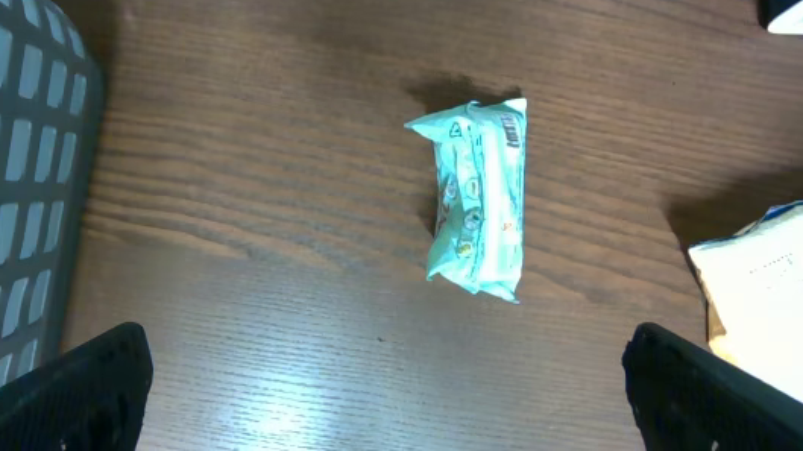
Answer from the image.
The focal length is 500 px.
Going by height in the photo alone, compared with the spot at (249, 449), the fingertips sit higher.
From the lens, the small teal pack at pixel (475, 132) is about 28.1 centimeters away.
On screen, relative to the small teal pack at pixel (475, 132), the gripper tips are lower.
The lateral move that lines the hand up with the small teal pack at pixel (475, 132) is 5.3 centimeters to the right.
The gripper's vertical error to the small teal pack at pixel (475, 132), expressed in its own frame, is 2.8 centimeters down.
